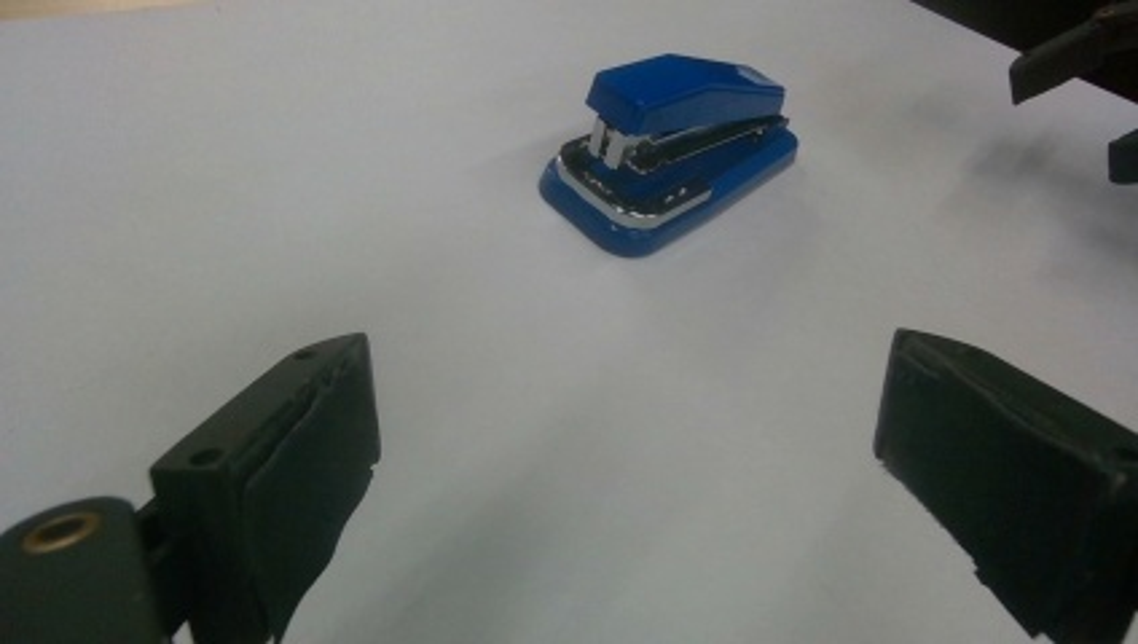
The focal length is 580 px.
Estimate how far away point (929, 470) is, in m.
0.082
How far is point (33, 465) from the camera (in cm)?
13.9
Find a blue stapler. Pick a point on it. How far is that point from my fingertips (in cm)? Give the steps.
Where the fingertips would meet: pixel (619, 361), depth ≈ 11.4 cm
Blue stapler: pixel (688, 140), depth ≈ 23.6 cm
Ahead = object depth − fingertip depth = 23.6 − 11.4 = 12.2 cm
Right of the fingertips ≈ 3.9 cm
Down from the fingertips ≈ -8.1 cm
Straight-line distance = √(ahead² + right² + down²) = √(12.2² + 3.9² + (-8.1)²) = 15.2 cm
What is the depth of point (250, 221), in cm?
20.1
